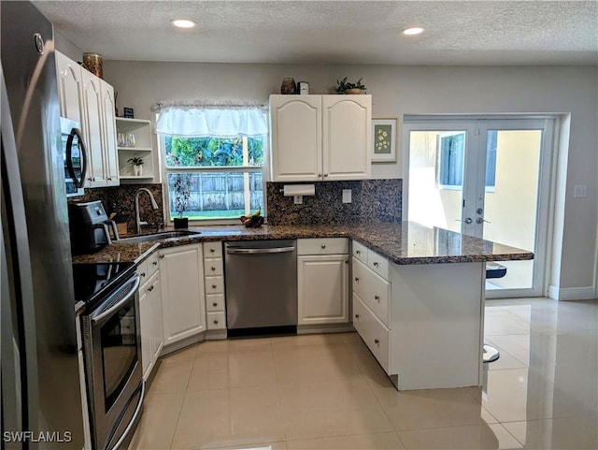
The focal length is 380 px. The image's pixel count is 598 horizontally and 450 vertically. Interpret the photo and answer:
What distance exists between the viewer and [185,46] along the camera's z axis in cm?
312

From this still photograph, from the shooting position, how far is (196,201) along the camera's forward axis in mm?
3842

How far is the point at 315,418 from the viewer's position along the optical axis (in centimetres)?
220

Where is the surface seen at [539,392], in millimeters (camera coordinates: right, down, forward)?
(1536, 1068, 2441)

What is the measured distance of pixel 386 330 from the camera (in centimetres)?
245

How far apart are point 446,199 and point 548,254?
1.34 meters

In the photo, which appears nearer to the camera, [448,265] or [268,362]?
[448,265]

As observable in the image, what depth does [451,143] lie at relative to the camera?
410cm

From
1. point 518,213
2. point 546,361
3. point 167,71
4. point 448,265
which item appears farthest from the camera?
point 518,213

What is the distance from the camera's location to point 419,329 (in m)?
2.42

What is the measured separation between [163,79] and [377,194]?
2367mm

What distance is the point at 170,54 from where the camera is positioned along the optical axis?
11.0ft

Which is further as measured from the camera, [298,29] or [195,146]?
[195,146]

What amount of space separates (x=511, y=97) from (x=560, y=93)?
539 mm

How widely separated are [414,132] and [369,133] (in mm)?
754

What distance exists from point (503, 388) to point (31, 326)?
8.78 ft

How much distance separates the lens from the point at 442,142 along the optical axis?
4.10 m

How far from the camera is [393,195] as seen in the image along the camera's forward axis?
3.97m

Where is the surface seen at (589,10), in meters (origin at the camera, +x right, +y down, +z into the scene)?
(1.93, -1.42, 2.54)

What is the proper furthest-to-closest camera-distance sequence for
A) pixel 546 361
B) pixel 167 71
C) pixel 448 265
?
pixel 167 71
pixel 546 361
pixel 448 265

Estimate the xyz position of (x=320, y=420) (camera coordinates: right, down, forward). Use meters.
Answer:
(0.13, 1.11, 2.18)

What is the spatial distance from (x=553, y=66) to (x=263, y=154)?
313 centimetres

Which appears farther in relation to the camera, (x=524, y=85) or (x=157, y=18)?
(x=524, y=85)
